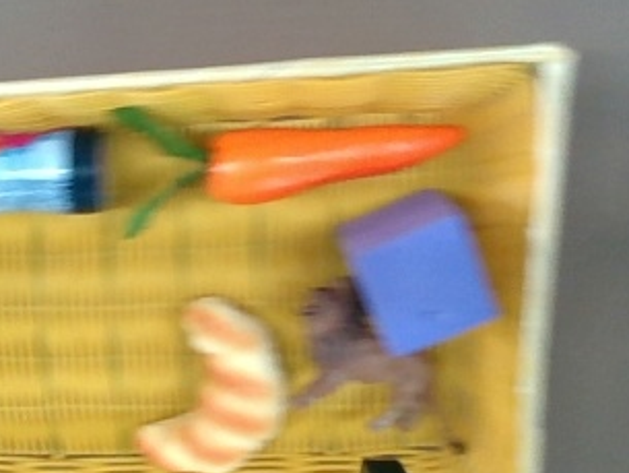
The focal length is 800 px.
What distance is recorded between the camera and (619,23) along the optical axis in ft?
1.525

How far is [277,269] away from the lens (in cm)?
49.1

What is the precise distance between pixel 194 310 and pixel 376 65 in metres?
0.181

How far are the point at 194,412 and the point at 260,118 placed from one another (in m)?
0.182

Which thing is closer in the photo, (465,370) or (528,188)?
(528,188)

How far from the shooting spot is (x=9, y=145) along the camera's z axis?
1.334ft

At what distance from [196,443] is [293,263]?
0.123 metres

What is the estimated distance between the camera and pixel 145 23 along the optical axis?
0.435 metres

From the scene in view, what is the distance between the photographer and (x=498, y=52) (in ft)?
1.327

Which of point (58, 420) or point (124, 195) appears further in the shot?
point (58, 420)

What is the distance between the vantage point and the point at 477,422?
1.653ft

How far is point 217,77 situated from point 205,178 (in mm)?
92

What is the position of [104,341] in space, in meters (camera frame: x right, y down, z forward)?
(-0.133, 0.066, 0.493)

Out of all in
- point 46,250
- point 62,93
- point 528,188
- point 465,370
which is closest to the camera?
point 62,93

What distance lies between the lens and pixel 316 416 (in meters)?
0.520

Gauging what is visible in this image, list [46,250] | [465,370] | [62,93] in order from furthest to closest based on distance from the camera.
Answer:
[465,370] → [46,250] → [62,93]

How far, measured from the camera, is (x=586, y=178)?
1.613 ft

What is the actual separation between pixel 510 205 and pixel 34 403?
316mm

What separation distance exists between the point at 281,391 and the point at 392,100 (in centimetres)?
18.3

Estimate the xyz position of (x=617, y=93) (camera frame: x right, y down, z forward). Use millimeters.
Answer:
(169, -81, 477)

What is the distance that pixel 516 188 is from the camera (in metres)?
0.446

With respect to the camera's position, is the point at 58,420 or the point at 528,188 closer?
the point at 528,188

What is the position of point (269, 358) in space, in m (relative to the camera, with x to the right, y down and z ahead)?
(-0.028, 0.071, 0.480)
